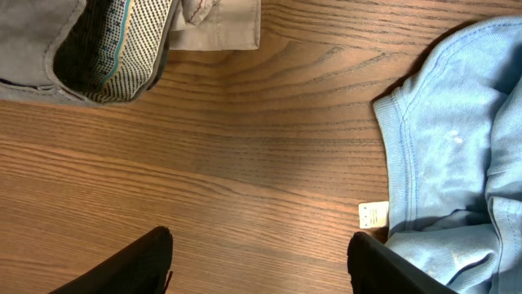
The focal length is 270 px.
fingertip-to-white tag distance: 166 mm
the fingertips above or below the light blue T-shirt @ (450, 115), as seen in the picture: below
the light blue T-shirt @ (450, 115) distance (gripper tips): 176 mm
